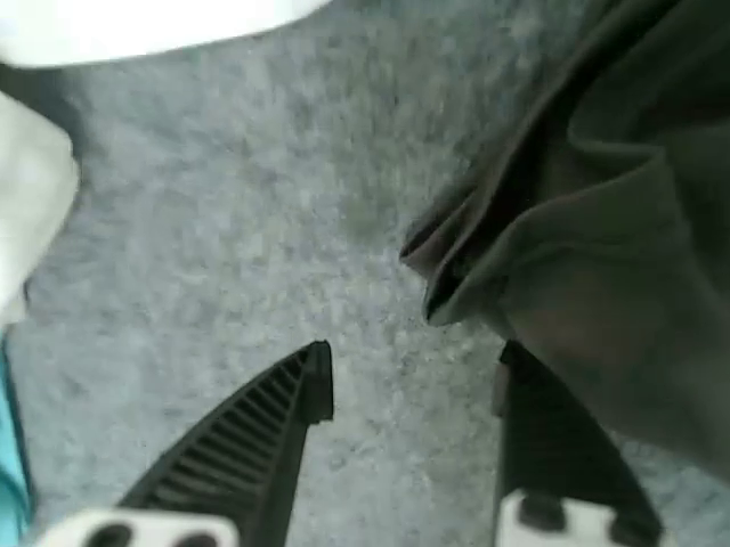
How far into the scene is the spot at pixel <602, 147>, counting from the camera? 12.6 centimetres
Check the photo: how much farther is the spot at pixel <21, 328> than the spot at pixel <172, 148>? 2.2 centimetres
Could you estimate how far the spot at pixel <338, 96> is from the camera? 13.1 centimetres
